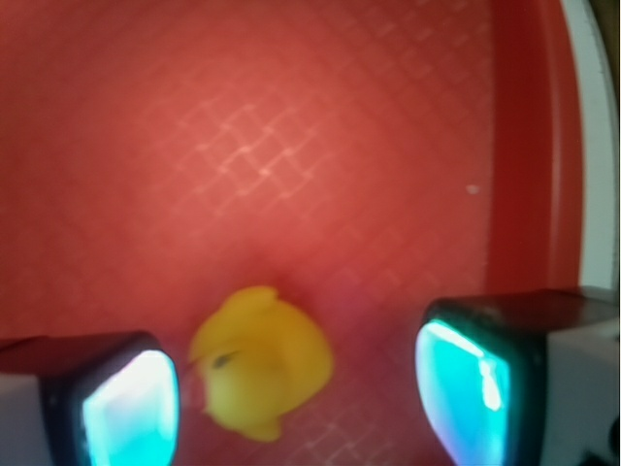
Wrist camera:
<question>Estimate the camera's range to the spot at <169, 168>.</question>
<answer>9.2 centimeters.</answer>
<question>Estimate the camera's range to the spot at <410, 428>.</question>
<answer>9.7 centimeters.</answer>
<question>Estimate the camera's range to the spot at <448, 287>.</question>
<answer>9.8 centimeters.</answer>
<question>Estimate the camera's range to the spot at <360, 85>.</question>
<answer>9.6 centimeters.</answer>
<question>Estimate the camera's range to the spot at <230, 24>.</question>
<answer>9.3 centimeters.</answer>
